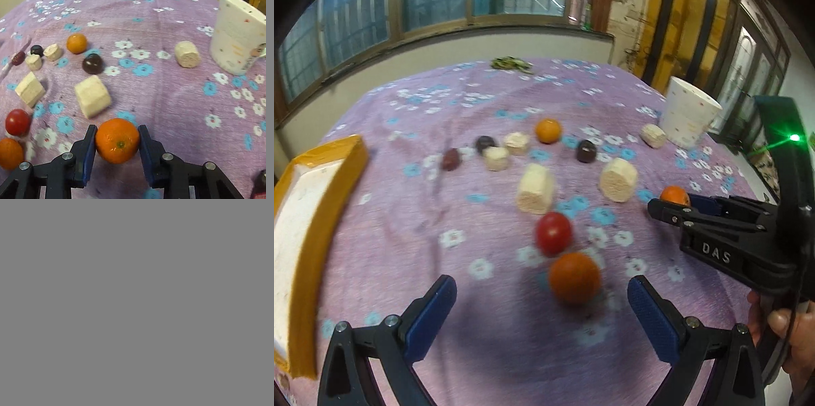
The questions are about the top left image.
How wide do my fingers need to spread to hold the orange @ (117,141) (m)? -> 0.032 m
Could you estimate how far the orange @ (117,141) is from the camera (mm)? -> 96 mm
